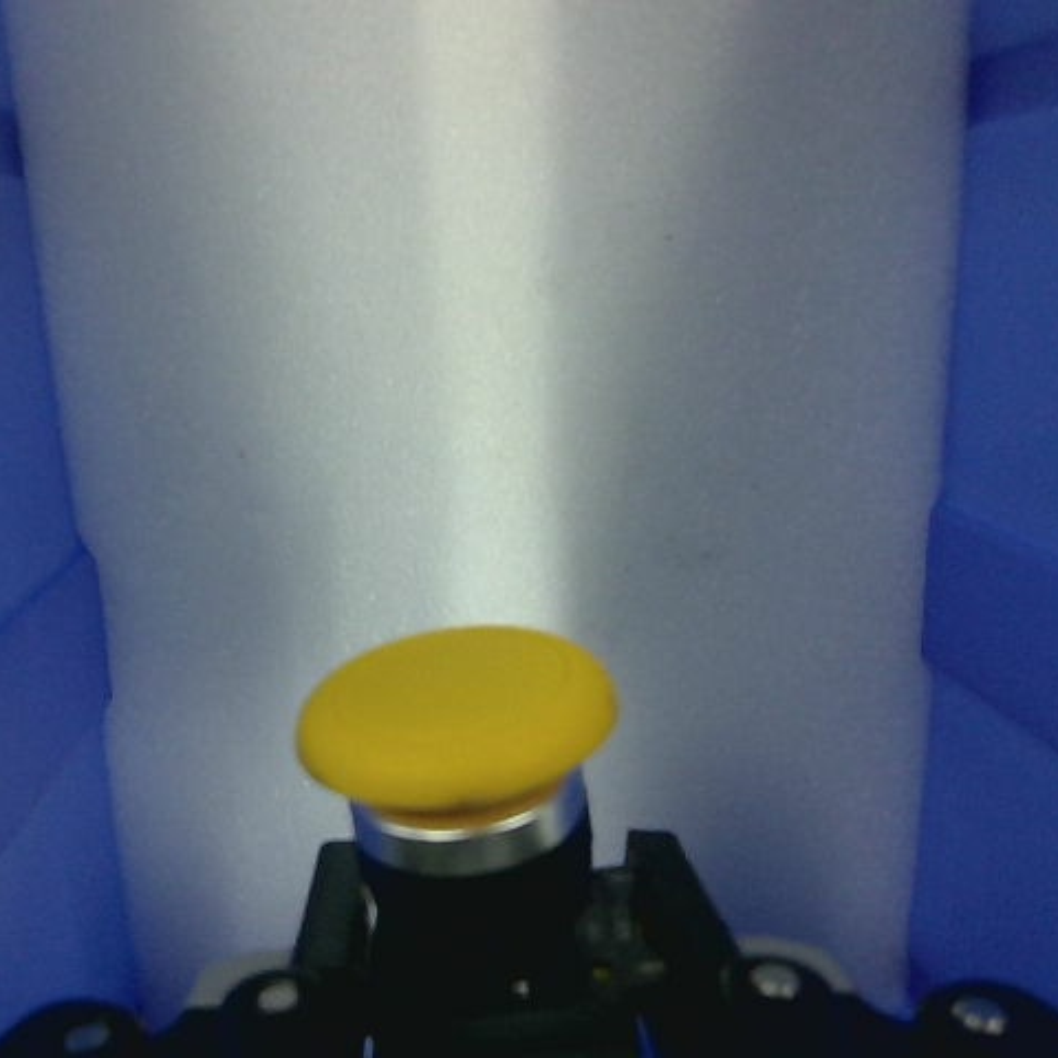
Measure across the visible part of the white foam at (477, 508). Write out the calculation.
Physical span ≈ 17.0 cm
Endpoints: (80, 508), (926, 508)
Apparent span = 926 - 80 = 846 px
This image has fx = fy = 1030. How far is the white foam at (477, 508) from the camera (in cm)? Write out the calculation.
Depth = focal length × physical span / apparent span = 1030 × 17.0 / 846 = 20.7 cm
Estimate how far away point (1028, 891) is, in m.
0.188
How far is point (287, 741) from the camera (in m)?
0.217
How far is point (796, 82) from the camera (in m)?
0.188
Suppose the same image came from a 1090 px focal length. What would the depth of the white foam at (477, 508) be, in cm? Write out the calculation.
Depth = focal length × physical span / apparent span = 1090 × 17.0 / 846 = 21.9 cm
